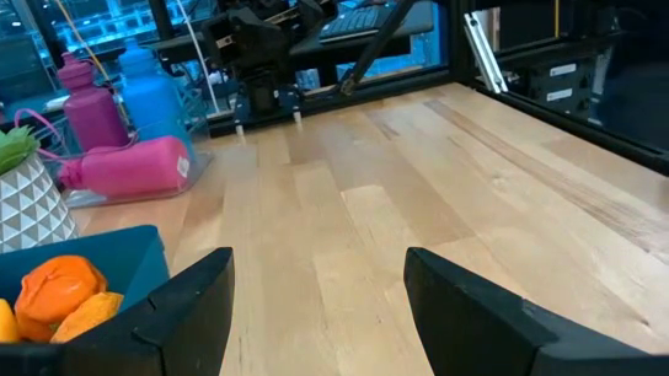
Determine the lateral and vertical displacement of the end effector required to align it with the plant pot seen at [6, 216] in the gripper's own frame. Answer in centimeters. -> left by 26.7cm, down by 9.1cm
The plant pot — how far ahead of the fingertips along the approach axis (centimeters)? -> about 24.4cm
